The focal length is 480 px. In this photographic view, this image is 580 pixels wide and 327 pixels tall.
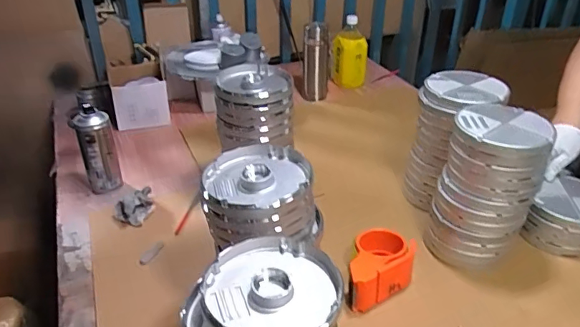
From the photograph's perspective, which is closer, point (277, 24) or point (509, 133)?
point (509, 133)

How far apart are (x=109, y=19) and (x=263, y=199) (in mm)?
1292

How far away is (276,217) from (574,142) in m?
0.59

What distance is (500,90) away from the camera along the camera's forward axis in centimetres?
80.4

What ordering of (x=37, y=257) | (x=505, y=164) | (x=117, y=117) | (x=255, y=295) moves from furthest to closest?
(x=37, y=257)
(x=117, y=117)
(x=505, y=164)
(x=255, y=295)

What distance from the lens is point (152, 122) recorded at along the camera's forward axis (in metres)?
1.14

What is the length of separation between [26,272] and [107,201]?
19.43 inches

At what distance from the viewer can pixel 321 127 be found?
1.20 m

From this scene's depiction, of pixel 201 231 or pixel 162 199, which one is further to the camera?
pixel 162 199

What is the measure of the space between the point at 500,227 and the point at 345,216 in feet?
1.33

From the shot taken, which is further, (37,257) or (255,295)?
(37,257)

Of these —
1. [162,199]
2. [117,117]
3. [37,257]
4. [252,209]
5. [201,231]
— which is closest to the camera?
[252,209]

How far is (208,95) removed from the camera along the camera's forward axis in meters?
1.22

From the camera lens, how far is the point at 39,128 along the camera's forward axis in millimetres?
1222

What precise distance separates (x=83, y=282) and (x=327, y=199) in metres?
0.54

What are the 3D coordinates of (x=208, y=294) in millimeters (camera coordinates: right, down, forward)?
(-80, 128, 474)

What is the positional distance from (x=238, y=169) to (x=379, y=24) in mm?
1185

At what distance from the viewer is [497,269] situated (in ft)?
2.48

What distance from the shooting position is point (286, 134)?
0.83m

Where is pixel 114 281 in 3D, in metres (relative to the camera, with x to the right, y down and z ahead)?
(-0.272, 0.183, 0.751)

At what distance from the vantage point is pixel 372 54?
5.460 feet

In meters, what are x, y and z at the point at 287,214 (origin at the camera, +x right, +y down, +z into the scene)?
(-0.003, 0.057, 0.550)

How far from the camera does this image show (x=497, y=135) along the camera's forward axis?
0.68 metres
